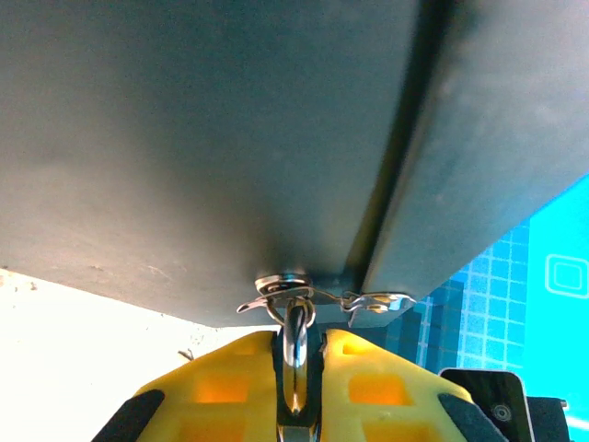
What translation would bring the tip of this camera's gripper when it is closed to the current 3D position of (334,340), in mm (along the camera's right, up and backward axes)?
(8, 6, 9)

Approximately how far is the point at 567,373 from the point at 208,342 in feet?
2.194

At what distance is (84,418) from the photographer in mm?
133

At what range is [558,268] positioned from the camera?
0.674 meters

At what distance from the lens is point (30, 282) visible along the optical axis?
10.1cm

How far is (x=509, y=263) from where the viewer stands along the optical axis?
68.9 cm

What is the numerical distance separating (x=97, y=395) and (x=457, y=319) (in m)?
0.664

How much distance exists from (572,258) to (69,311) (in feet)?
2.712

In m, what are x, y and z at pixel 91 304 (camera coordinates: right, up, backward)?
(-0.072, -0.030, -0.126)

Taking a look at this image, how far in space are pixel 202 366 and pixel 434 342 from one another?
0.679 meters

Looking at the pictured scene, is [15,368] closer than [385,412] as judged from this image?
No

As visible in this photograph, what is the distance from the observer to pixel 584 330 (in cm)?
63.1

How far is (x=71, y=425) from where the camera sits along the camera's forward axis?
127mm

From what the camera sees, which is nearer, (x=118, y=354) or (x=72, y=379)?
(x=72, y=379)

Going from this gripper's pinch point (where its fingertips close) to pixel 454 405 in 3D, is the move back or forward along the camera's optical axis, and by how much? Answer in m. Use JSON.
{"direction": "back", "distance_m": 0.035}

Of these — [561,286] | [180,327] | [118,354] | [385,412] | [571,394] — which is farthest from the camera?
[561,286]

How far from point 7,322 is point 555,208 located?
867mm

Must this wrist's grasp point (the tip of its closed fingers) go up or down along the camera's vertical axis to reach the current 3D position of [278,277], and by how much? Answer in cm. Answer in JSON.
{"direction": "up", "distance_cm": 2.1}

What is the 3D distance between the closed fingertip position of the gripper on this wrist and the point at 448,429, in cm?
4.6

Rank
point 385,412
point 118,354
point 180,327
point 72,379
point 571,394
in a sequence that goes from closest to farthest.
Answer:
point 385,412 < point 72,379 < point 118,354 < point 180,327 < point 571,394

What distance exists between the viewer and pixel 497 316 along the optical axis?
0.660m

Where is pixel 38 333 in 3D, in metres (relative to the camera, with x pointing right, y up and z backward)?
(-0.077, -0.034, -0.106)

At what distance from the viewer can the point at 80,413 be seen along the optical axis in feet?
0.429

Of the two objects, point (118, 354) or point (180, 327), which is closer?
point (118, 354)

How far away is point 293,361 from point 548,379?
2.428 ft

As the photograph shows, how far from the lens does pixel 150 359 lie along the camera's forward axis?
0.173 m

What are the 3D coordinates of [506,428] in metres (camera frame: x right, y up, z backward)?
(0.109, -0.107, -0.182)
